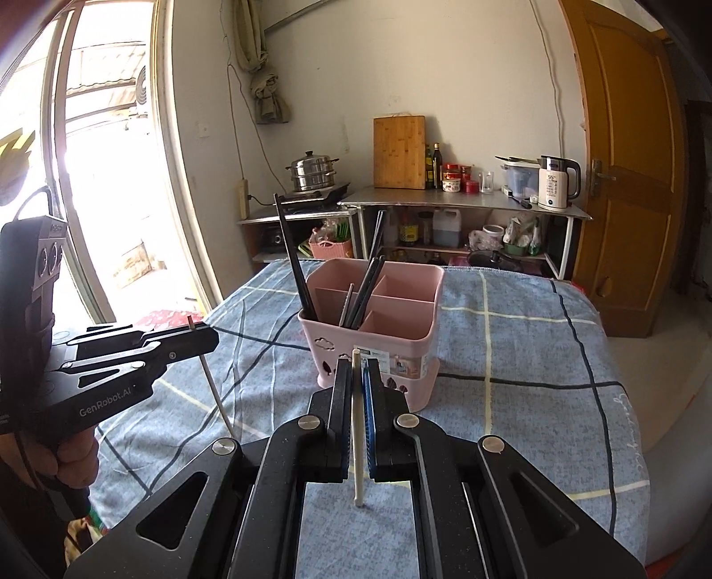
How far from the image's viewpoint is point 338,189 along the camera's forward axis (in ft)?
4.592

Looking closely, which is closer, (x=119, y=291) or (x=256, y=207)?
(x=256, y=207)

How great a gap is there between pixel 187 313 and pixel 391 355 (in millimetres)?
2172

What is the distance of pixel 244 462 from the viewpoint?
0.210 feet

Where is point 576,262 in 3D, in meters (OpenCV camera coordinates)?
(1.109, -0.185, 1.028)

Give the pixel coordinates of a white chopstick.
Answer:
[357, 446]

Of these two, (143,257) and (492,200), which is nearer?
(492,200)

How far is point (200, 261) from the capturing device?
133.7cm

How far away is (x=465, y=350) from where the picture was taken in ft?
1.163

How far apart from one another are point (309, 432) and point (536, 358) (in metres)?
0.360

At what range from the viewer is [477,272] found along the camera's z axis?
0.532 meters

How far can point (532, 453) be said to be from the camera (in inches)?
7.98

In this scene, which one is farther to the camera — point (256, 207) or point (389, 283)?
point (256, 207)

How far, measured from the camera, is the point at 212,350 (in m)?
0.168

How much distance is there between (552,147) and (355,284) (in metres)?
1.543

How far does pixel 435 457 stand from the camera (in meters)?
0.060

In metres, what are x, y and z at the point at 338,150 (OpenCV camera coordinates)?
(-0.098, -0.926, 1.528)

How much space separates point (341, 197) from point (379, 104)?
624 mm
